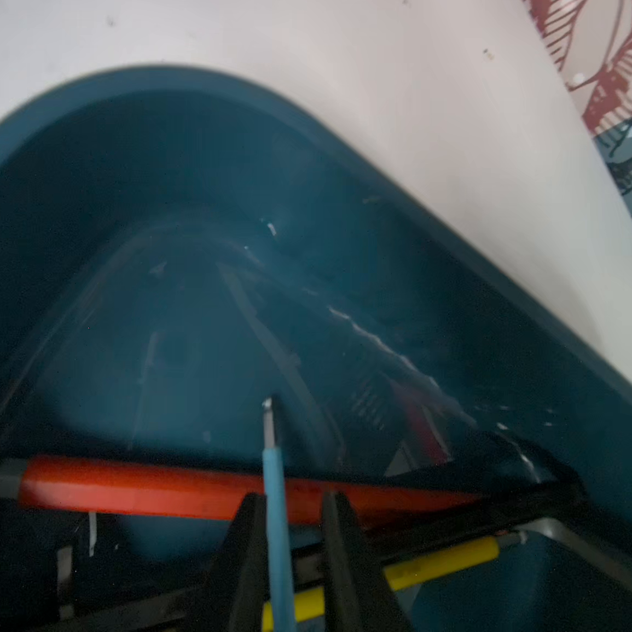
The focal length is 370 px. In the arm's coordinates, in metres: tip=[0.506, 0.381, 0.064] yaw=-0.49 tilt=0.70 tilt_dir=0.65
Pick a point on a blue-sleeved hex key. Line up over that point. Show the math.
Blue-sleeved hex key: pixel (275, 482)
Going straight down, the gripper lands at: (287, 504)
Gap right in the picture ≈ -0.001 m
Gap up in the picture ≈ 0.003 m
Picture right, in the arm's axes = (cos(yaw), sin(yaw)) = (cos(-0.49), sin(-0.49)) = (0.882, -0.471)
Picture up, in the arm's axes = (-sin(yaw), cos(yaw)) = (0.471, 0.882)
Move = gap right * picture right + gap up * picture up = -0.001 * (0.882, -0.471) + 0.003 * (0.471, 0.882) = (0.001, 0.003) m
Goal = tip + move = (0.506, 0.381) + (0.001, 0.003) = (0.507, 0.384) m
Length of the move = sqrt(0.001^2 + 0.003^2) = 0.003 m
Lined up to begin with (within 0.02 m)? 0.003 < 0.02, so yes
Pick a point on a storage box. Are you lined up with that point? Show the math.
Storage box: pixel (162, 80)
Going straight down, the gripper lands at: (287, 504)
Gap right in the picture ≈ -0.037 m
Gap up in the picture ≈ 0.089 m
Picture right, in the arm's axes = (cos(yaw), sin(yaw)) = (cos(-0.49), sin(-0.49)) = (0.882, -0.471)
Picture up, in the arm's axes = (-sin(yaw), cos(yaw)) = (0.471, 0.882)
Move = gap right * picture right + gap up * picture up = -0.037 * (0.882, -0.471) + 0.089 * (0.471, 0.882) = (0.009, 0.096) m
Goal = tip + move = (0.506, 0.381) + (0.009, 0.096) = (0.515, 0.477) m
Length of the move = sqrt(0.009^2 + 0.096^2) = 0.096 m
Lined up (within 0.02 m)? 0.096 >= 0.02, so no
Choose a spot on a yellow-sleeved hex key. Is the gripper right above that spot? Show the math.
Yellow-sleeved hex key: pixel (435, 560)
Going straight down, the gripper lands at: (287, 504)
Gap right in the picture ≈ 0.065 m
Gap up in the picture ≈ -0.031 m
Picture right, in the arm's axes = (cos(yaw), sin(yaw)) = (cos(-0.49), sin(-0.49)) = (0.882, -0.471)
Picture up, in the arm's axes = (-sin(yaw), cos(yaw)) = (0.471, 0.882)
Move = gap right * picture right + gap up * picture up = 0.065 * (0.882, -0.471) + (-0.031) * (0.471, 0.882) = (0.043, -0.058) m
Goal = tip + move = (0.506, 0.381) + (0.043, -0.058) = (0.549, 0.323) m
Length of the move = sqrt(0.043^2 + (-0.058)^2) = 0.072 m
Lined up (within 0.02 m)? 0.072 >= 0.02, so no
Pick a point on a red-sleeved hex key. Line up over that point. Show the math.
Red-sleeved hex key: pixel (162, 486)
Going straight down, the gripper lands at: (287, 504)
Gap right in the picture ≈ -0.031 m
Gap up in the picture ≈ -0.001 m
Picture right, in the arm's axes = (cos(yaw), sin(yaw)) = (cos(-0.49), sin(-0.49)) = (0.882, -0.471)
Picture up, in the arm's axes = (-sin(yaw), cos(yaw)) = (0.471, 0.882)
Move = gap right * picture right + gap up * picture up = -0.031 * (0.882, -0.471) + (-0.001) * (0.471, 0.882) = (-0.028, 0.014) m
Goal = tip + move = (0.506, 0.381) + (-0.028, 0.014) = (0.478, 0.395) m
Length of the move = sqrt((-0.028)^2 + 0.014^2) = 0.031 m
Lined up to begin with (within 0.02 m)? 0.031 >= 0.02, so no
